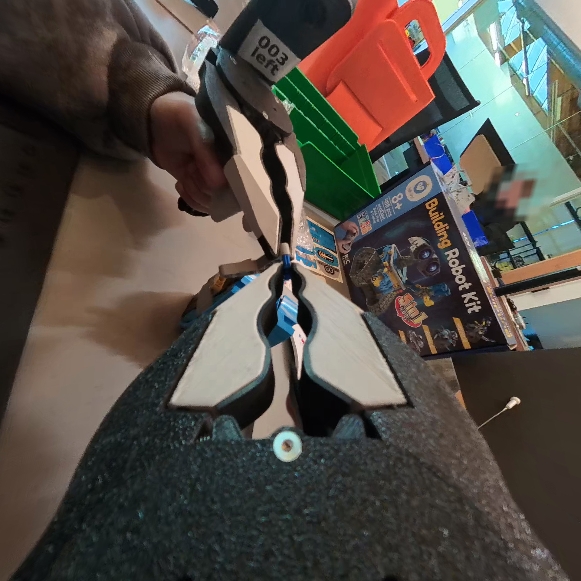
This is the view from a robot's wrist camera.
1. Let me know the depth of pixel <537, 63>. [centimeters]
351.1
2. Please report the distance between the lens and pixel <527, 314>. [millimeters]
3037
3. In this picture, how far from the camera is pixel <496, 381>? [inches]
15.1
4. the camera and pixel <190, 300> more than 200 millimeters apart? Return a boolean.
true
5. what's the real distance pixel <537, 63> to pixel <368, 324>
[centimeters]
591.4
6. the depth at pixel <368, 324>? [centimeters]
8.9
